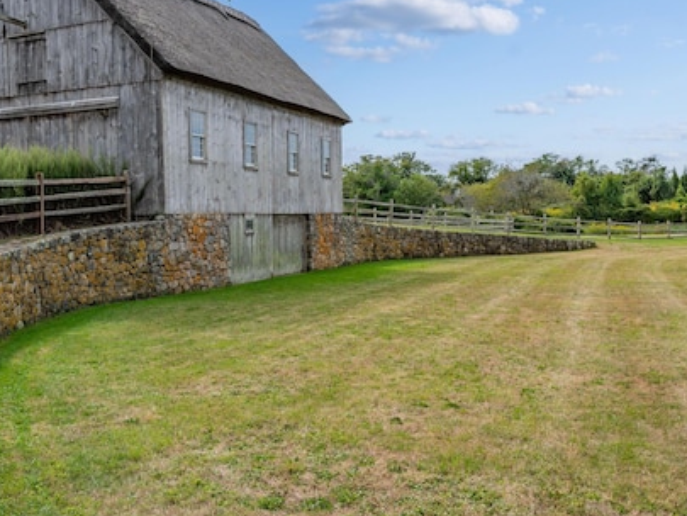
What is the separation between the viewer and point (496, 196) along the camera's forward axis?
53348 millimetres

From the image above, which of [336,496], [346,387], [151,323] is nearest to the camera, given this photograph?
[336,496]

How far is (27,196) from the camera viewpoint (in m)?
13.9

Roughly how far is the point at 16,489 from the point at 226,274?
1299cm

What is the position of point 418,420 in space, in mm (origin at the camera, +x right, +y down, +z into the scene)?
(602, 1309, 6127)

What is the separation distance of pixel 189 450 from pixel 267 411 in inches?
39.9

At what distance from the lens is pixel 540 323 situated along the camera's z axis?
10761 millimetres

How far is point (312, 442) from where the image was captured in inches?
220

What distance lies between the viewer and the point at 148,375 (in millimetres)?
7563

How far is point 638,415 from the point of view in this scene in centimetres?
632

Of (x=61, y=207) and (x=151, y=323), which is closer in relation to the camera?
(x=151, y=323)

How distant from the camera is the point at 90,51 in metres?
15.9

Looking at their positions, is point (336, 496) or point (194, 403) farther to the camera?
point (194, 403)

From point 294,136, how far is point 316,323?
11.3 metres

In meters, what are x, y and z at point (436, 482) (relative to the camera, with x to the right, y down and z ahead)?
(0.60, 1.45, 4.91)

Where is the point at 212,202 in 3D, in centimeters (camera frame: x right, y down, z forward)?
(-300, -127, 1712)

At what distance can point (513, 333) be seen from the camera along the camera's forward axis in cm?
989

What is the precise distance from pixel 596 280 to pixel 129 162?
10.4 meters

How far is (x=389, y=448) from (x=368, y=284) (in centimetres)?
1151

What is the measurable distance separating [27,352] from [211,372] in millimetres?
2595

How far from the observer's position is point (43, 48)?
54.0ft

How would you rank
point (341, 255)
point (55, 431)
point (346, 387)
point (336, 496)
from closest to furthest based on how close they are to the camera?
point (336, 496)
point (55, 431)
point (346, 387)
point (341, 255)

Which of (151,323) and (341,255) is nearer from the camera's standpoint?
(151,323)
